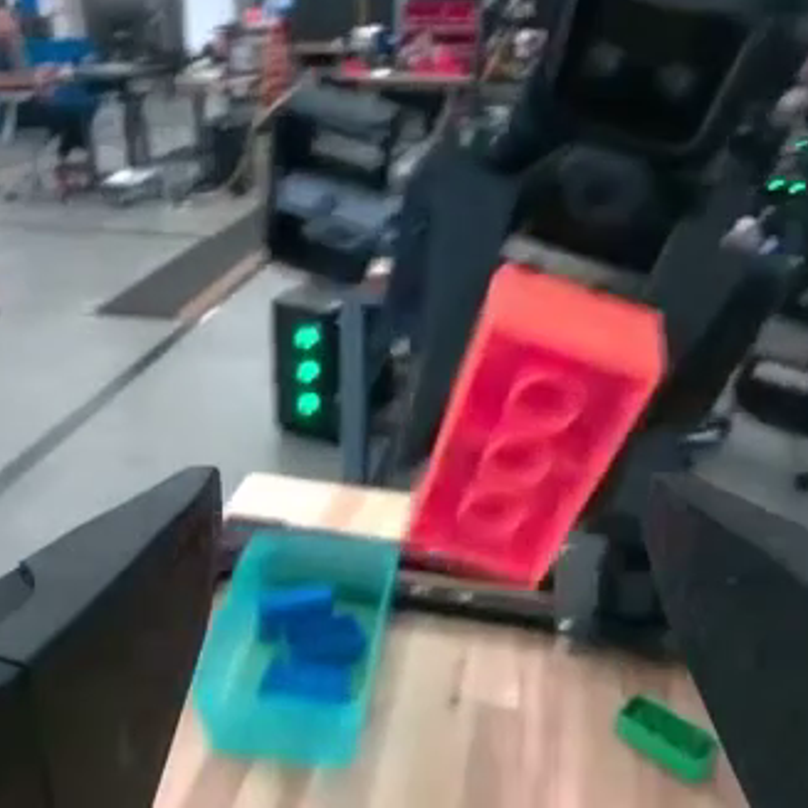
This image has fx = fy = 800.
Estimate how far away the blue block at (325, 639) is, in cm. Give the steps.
True size ≈ 6.1 cm
Edges: (287, 639), (366, 639)
Size in the image = 366 − 287 = 79 px
Distance = focal length × true size / size in the image = 800 × 6.1 / 79 = 61.8 cm
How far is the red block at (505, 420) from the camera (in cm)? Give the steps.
True size ≈ 3.1 cm
Edges: (449, 400), (610, 457)
Size in the image = √((610 − 449)² + (457 − 400)²) = 171 px
Distance = focal length × true size / size in the image = 800 × 3.1 / 171 = 14.5 cm
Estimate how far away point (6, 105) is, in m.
5.43
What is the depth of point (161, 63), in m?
5.60
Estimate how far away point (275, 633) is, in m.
0.64
